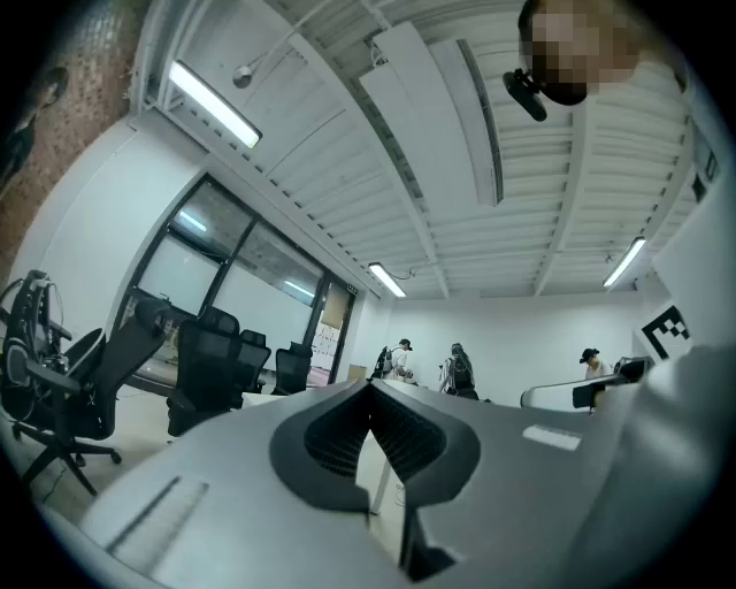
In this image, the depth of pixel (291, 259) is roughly 2.69 m.
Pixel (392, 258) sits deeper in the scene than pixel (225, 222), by 1.21 m.
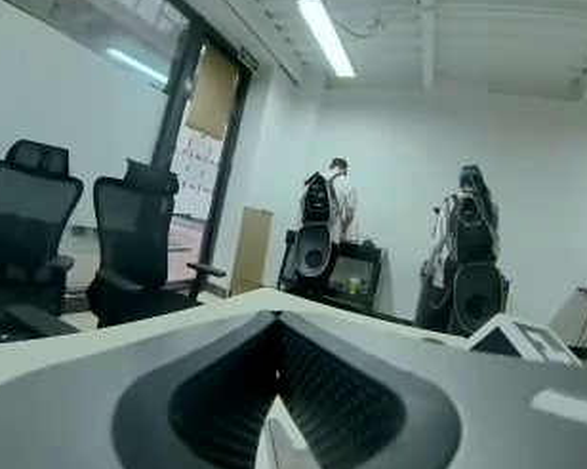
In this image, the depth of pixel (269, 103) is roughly 2.87 m.
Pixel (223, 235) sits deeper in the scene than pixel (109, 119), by 1.32 m.
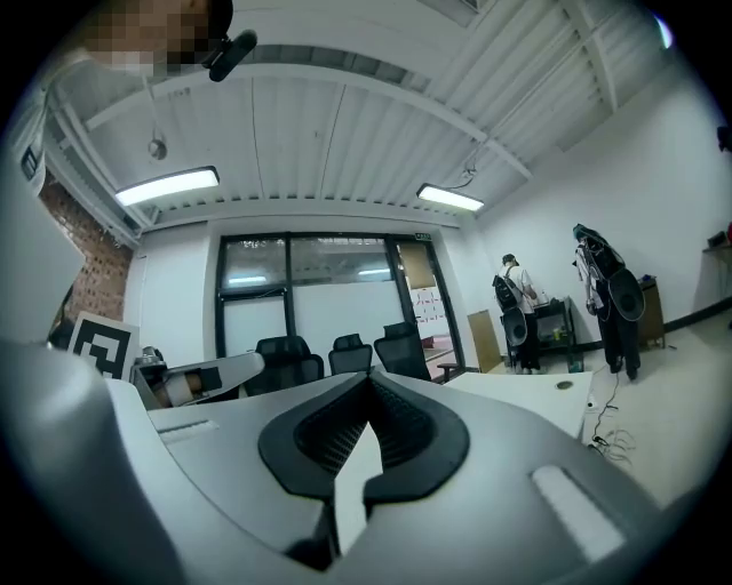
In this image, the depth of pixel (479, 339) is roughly 2.45 m.
